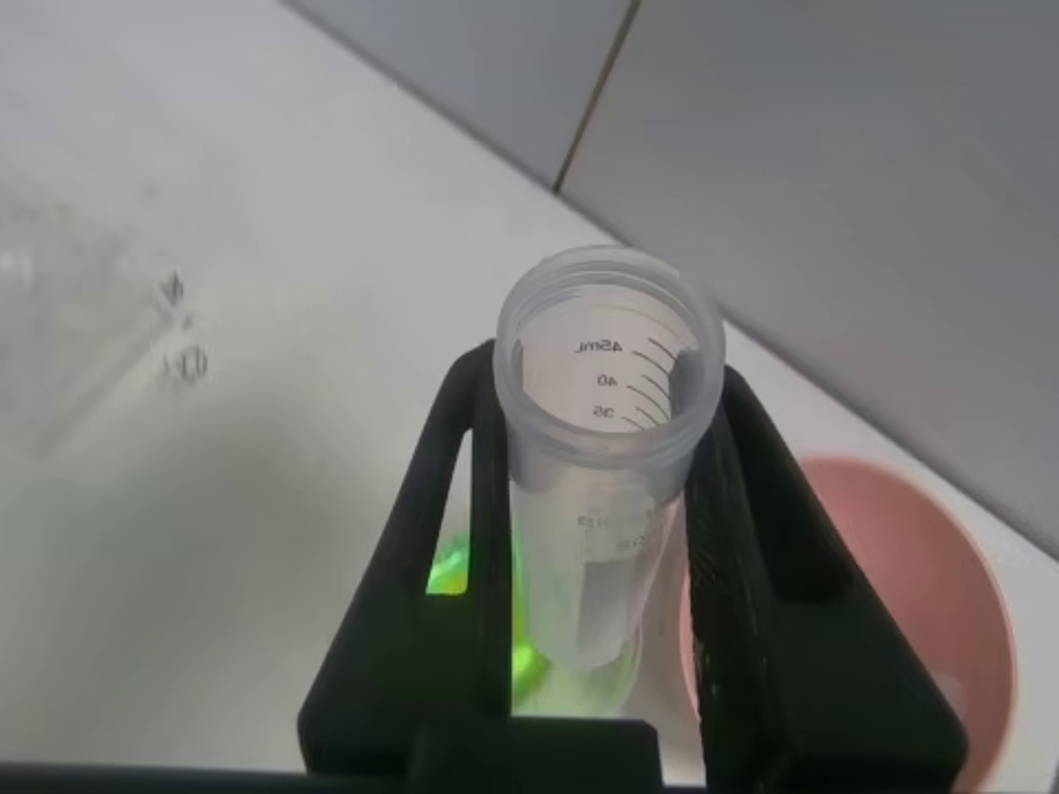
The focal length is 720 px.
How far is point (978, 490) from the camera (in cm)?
39.1
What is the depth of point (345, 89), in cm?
39.3
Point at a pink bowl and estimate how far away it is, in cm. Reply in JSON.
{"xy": [914, 550], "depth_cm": 32.5}
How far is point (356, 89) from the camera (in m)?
0.394
